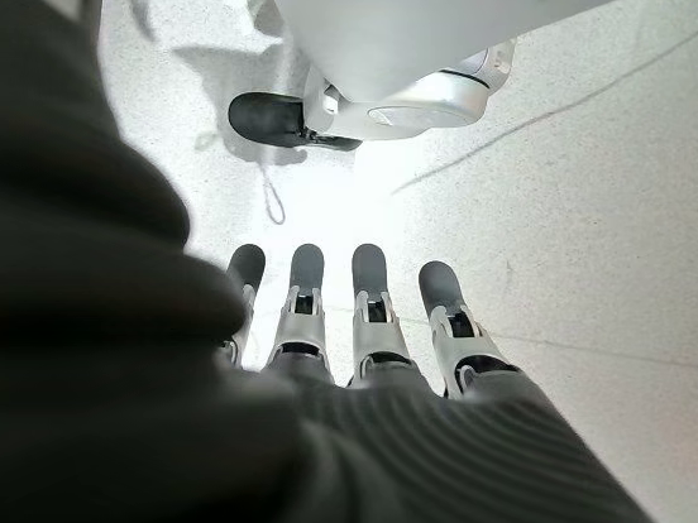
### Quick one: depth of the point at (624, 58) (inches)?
20.5 in

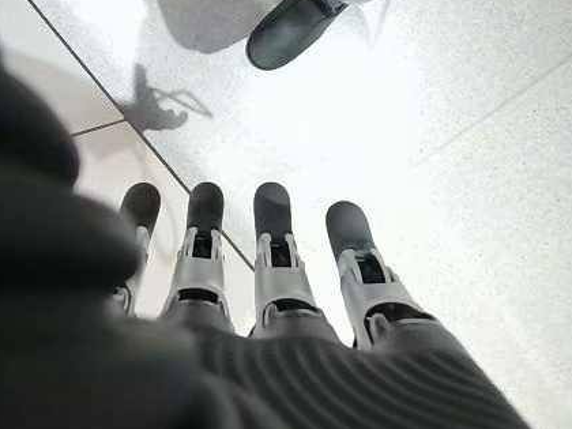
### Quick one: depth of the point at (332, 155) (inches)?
21.3 in

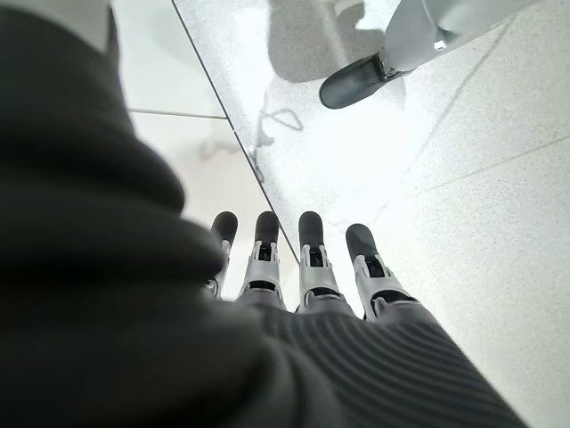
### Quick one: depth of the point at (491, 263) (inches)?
20.0 in

